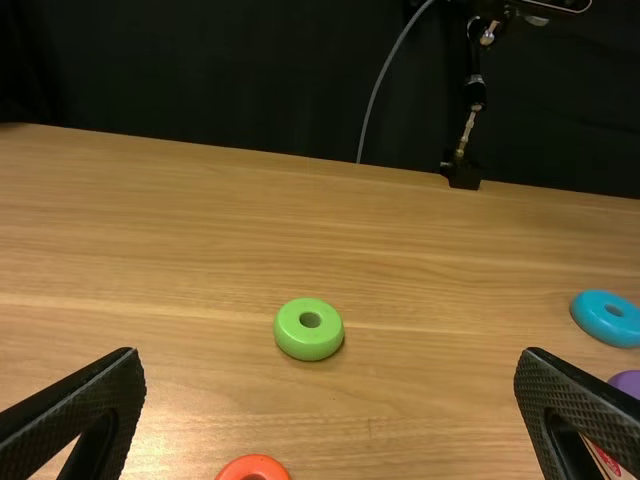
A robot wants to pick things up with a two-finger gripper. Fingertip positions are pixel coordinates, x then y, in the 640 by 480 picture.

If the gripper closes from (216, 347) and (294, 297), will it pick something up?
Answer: No

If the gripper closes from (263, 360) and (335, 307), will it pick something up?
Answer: Yes

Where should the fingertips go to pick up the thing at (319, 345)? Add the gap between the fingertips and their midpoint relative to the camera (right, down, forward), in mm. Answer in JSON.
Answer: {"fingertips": [[259, 326], [355, 344]], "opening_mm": 74, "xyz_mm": [-12, 74, 296]}

